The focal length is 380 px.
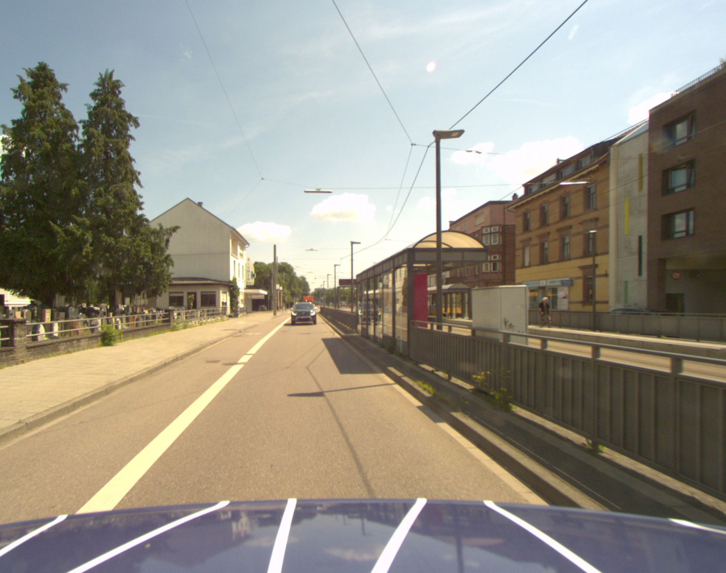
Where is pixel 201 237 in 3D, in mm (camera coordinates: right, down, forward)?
(-19157, -5769, 42336)

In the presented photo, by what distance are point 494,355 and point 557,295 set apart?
134 ft

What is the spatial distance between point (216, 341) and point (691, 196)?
95.4 ft

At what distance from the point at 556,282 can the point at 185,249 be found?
38.9 m

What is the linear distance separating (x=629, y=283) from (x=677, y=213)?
5507 millimetres

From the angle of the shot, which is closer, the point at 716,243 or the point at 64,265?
the point at 64,265

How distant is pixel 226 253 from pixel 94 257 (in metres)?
24.0

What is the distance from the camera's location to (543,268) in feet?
137

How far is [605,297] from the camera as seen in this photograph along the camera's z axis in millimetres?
33960

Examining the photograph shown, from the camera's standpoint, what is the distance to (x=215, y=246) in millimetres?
42147

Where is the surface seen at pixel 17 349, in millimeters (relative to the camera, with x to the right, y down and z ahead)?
(-7915, 1419, 7356)

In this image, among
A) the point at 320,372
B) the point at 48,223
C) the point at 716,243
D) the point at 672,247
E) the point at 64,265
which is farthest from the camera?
the point at 672,247

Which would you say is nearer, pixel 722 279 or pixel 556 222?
pixel 722 279

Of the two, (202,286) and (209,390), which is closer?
(209,390)

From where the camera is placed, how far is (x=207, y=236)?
139ft

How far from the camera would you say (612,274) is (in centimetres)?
3330

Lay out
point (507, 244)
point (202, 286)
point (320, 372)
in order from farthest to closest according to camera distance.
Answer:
1. point (507, 244)
2. point (202, 286)
3. point (320, 372)

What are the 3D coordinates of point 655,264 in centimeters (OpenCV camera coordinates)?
(1868, -129, 2966)

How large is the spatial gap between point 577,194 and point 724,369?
2939 centimetres

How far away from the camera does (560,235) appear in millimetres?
39530

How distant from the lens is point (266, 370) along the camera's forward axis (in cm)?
924

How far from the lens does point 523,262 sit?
4545cm

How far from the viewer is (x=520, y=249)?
4610 centimetres
